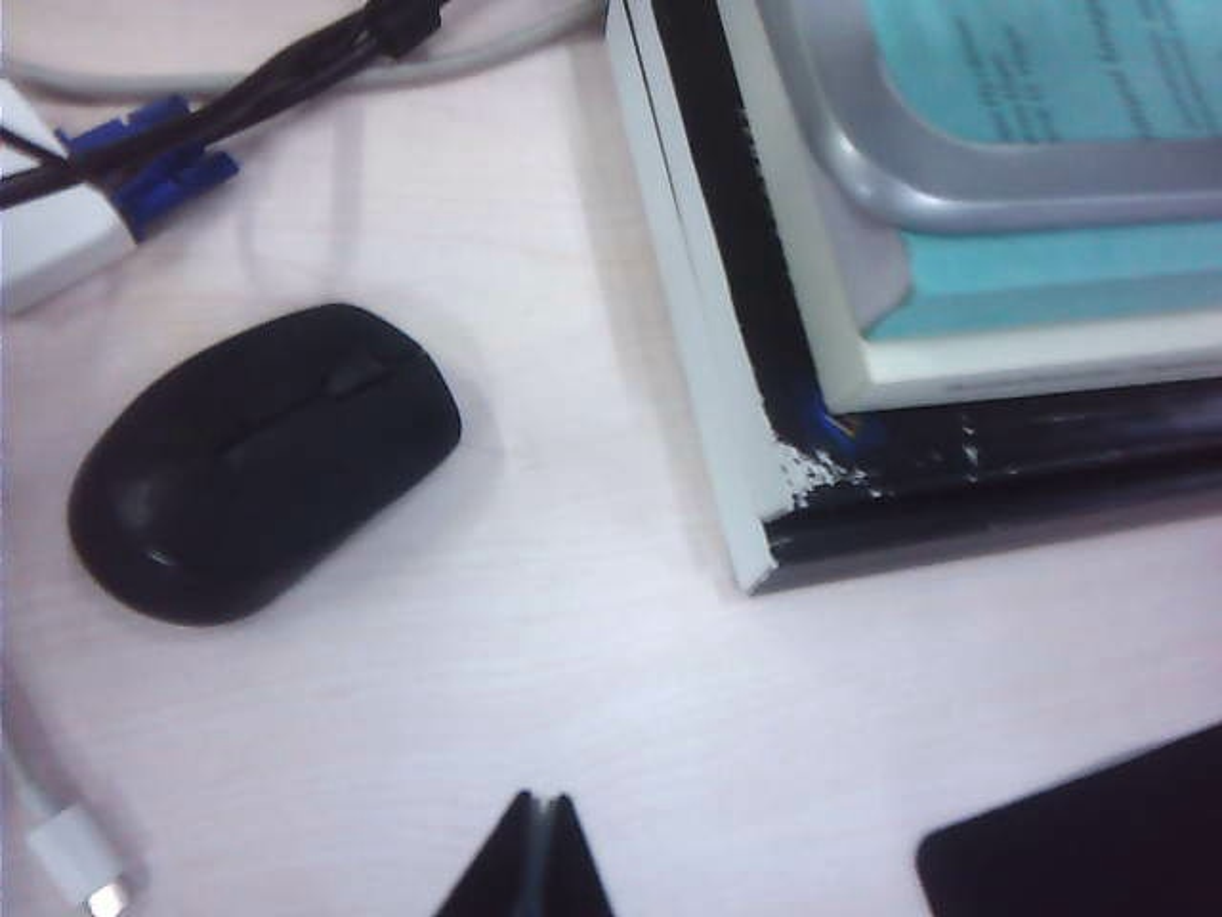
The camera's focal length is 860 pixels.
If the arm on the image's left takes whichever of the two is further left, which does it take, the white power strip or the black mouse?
The white power strip.
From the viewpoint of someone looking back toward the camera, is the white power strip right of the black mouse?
Yes.
